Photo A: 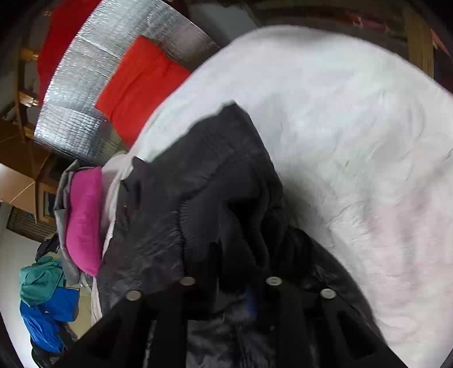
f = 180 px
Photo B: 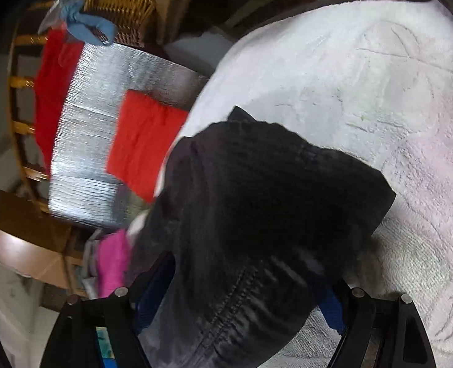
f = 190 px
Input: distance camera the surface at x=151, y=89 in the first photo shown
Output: about 53.9 cm
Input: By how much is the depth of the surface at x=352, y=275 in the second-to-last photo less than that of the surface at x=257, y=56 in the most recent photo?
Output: 15.0 cm
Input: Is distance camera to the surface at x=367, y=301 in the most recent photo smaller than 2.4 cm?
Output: no
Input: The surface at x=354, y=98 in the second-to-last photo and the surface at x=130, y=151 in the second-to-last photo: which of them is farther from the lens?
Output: the surface at x=130, y=151 in the second-to-last photo
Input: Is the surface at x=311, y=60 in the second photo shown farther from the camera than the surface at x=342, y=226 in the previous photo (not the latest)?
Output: yes
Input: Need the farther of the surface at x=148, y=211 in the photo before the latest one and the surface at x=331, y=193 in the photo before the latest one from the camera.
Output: the surface at x=148, y=211 in the photo before the latest one
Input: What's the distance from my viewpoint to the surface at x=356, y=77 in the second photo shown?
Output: about 9.6 cm
